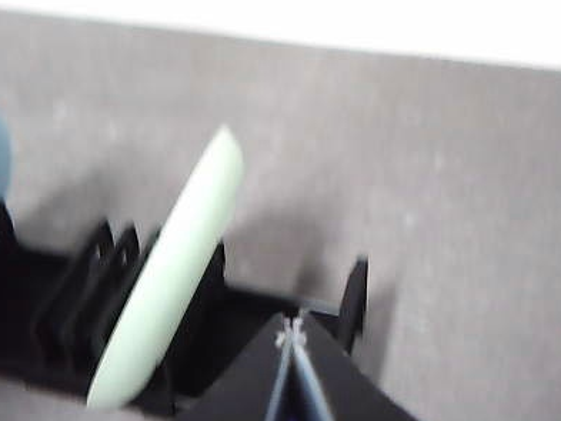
What's the camera's distance to the surface at [50, 229]?
[A] 29.9 centimeters [B] 61.4 centimeters
Answer: B
Camera distance of the surface at [530, 67]?
[A] 76.2 centimeters [B] 44.9 centimeters [C] 26.5 centimeters [D] 15.6 centimeters
Answer: A
Depth check: which is nearer the camera, the surface at [456, 157] or the surface at [276, 12]?
[A] the surface at [456, 157] [B] the surface at [276, 12]
Answer: A
closest to cam between the surface at [506, 354] and the surface at [170, 109]?
[A] the surface at [506, 354] [B] the surface at [170, 109]
Answer: A
